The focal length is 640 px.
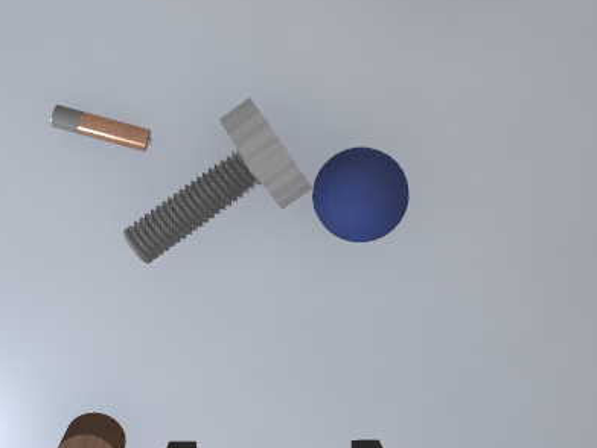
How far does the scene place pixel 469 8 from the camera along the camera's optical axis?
30.3 centimetres

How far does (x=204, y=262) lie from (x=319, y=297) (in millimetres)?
60

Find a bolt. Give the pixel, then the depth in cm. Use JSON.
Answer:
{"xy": [223, 185], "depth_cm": 27.5}

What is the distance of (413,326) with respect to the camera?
1.091 feet

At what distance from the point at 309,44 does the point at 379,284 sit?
121 mm

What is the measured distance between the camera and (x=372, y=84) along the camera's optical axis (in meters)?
0.305

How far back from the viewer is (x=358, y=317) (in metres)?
0.329

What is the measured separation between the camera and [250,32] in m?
0.295

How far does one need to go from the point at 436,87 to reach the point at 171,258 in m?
0.150

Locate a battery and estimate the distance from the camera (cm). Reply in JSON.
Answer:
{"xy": [101, 128], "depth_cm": 28.6}

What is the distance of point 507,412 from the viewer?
1.141 ft

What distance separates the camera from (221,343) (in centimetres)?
32.4

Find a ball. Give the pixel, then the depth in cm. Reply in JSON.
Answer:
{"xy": [360, 194], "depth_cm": 27.2}

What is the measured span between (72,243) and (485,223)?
20.3 cm

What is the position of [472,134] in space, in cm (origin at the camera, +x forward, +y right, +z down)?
(31.5, 8.2, -4.2)

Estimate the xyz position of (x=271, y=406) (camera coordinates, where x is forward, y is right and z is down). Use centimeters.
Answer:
(33.4, -1.4, 9.6)

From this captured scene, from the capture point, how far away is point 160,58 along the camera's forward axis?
293 millimetres
